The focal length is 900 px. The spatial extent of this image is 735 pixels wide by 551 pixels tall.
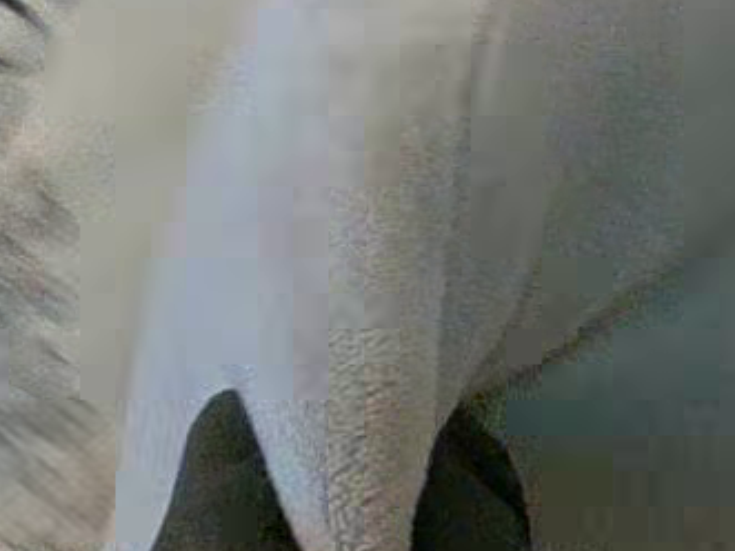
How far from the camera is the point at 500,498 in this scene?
66mm

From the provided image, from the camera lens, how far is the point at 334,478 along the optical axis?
64 mm

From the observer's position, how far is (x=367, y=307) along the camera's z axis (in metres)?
0.07

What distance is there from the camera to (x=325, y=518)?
0.203 ft

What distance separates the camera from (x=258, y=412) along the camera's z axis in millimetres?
63

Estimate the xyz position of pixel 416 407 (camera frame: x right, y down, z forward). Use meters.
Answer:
(0.003, 0.010, 0.065)

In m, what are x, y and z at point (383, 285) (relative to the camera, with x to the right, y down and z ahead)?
(0.001, 0.001, 0.069)

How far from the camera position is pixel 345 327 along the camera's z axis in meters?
0.07

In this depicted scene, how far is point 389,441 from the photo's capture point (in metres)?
0.07

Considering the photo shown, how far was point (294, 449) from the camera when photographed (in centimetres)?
6.2

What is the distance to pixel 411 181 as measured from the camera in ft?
0.25

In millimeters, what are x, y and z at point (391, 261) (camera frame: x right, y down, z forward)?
(2, -1, 70)
